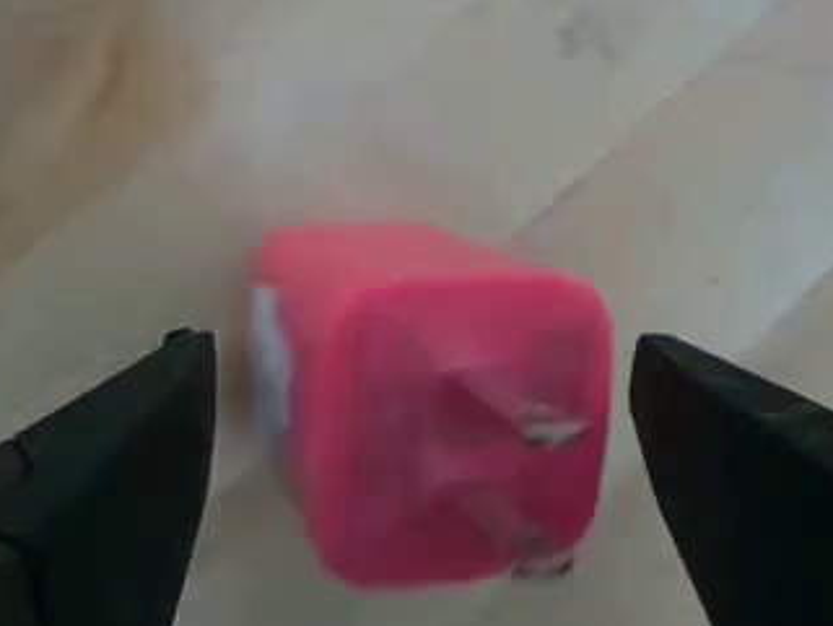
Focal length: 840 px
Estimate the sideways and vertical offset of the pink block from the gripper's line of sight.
left: 0.002 metres and up: 0.013 metres

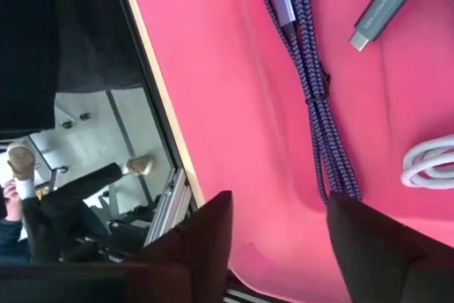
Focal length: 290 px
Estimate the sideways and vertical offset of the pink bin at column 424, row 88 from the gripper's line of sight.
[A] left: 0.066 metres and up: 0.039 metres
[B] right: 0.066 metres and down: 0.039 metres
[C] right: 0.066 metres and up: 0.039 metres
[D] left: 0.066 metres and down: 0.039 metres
C

